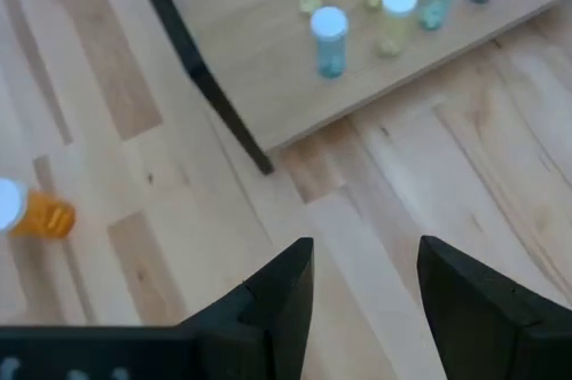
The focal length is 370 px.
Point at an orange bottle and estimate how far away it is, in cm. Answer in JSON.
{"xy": [10, 208], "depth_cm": 28.8}
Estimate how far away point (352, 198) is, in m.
0.351
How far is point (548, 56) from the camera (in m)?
0.385
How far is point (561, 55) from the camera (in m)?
0.385
